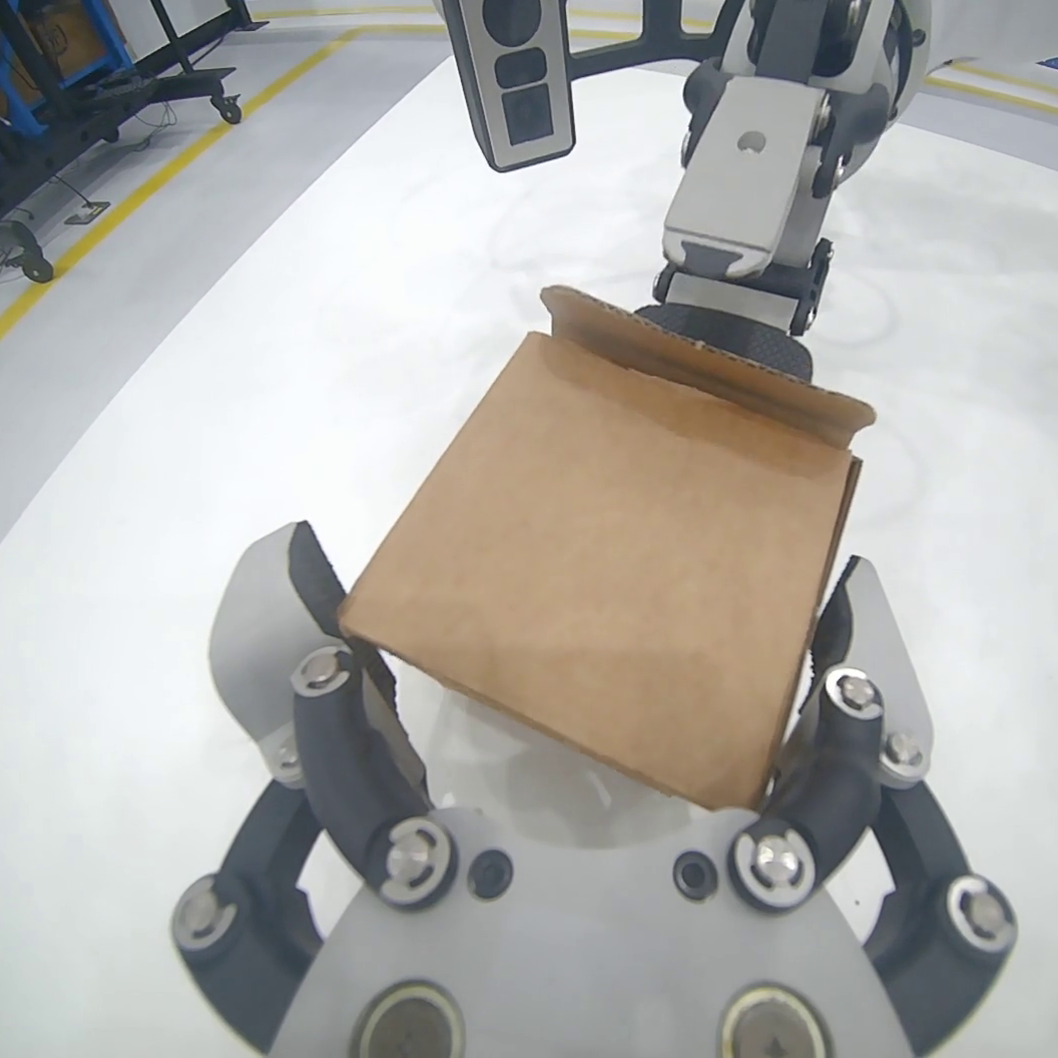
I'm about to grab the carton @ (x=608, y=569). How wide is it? 84 millimeters
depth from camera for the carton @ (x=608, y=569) 93 millimeters
